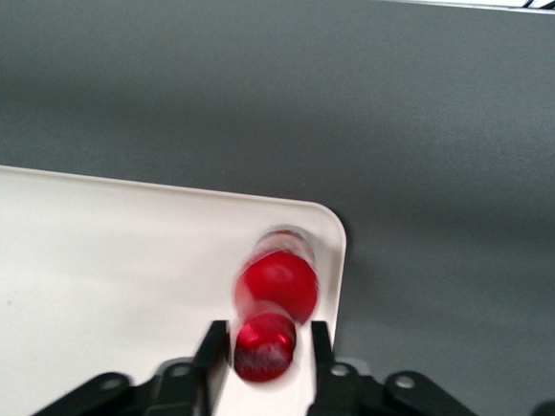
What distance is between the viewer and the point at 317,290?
0.613 ft

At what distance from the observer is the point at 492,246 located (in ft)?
1.022

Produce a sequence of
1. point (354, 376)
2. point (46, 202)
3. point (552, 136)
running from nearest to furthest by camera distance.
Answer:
point (354, 376)
point (552, 136)
point (46, 202)

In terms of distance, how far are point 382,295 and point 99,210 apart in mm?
266

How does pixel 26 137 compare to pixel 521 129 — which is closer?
pixel 521 129

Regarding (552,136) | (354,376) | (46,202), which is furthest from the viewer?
(46,202)

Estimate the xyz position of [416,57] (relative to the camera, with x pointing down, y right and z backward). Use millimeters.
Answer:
(-131, 121, -319)

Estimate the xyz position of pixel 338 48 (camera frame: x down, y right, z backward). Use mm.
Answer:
(-140, 53, -324)

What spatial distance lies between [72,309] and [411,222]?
1.044 ft

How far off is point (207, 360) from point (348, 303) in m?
0.223

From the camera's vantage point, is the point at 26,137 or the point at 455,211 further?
the point at 26,137

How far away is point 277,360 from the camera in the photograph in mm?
127

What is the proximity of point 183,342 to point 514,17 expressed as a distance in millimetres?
407

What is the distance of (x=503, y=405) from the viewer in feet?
1.015

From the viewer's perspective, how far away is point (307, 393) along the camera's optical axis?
1.059 feet

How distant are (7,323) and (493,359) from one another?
44.3cm

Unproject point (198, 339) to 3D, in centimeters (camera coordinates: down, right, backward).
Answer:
(11.8, -7.1, -33.1)

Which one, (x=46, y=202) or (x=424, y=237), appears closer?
(x=424, y=237)

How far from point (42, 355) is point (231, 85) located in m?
0.304

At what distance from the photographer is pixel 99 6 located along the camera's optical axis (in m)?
0.342

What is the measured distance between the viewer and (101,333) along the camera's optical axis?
33.9 cm

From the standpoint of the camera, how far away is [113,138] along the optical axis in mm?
339

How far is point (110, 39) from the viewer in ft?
1.118
